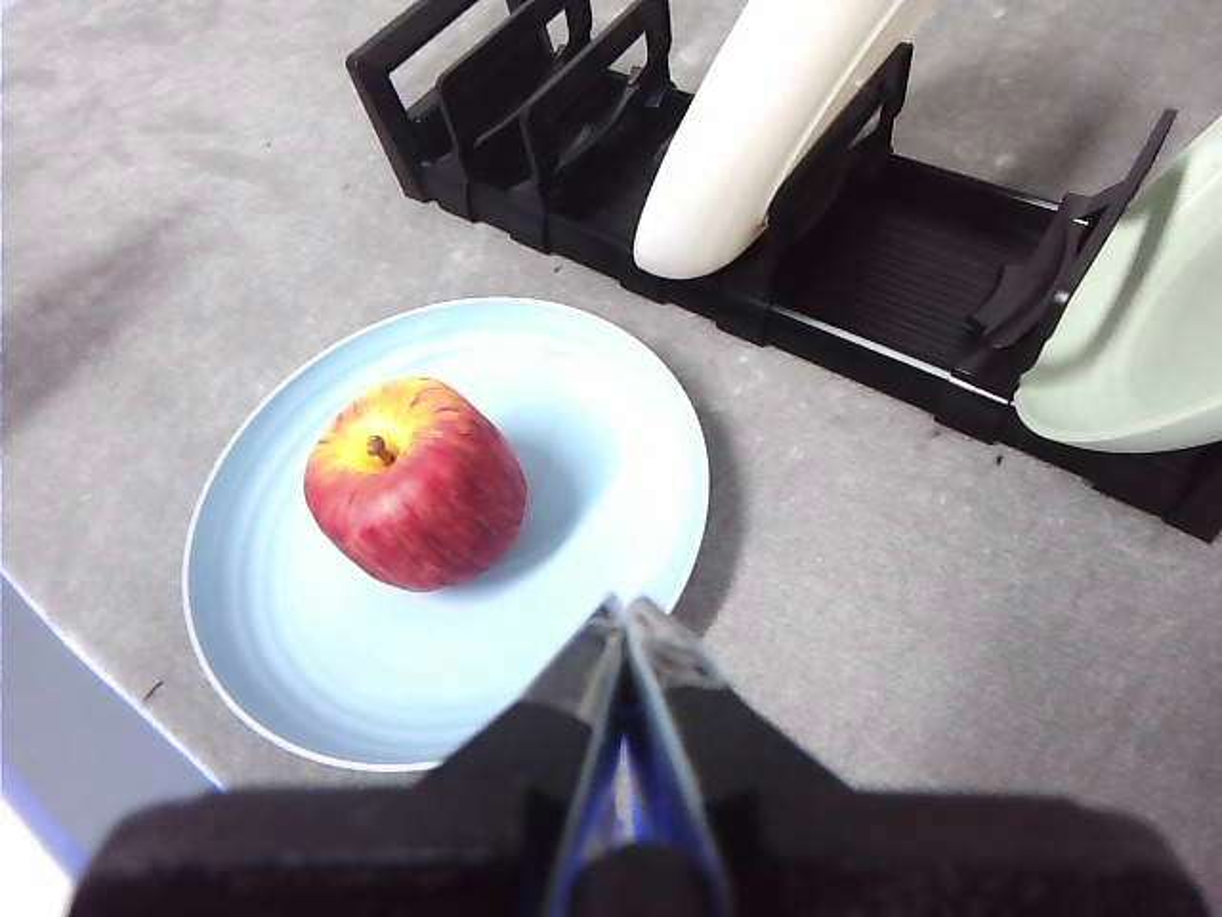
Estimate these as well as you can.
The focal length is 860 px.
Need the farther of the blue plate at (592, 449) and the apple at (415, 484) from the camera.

The blue plate, it's more distant.

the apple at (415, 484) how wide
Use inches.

It measures about 3.0 inches.

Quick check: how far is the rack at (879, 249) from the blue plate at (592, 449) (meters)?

Roughly 0.157 meters in a straight line.

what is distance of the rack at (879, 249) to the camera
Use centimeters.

Approximately 38.2 centimeters.

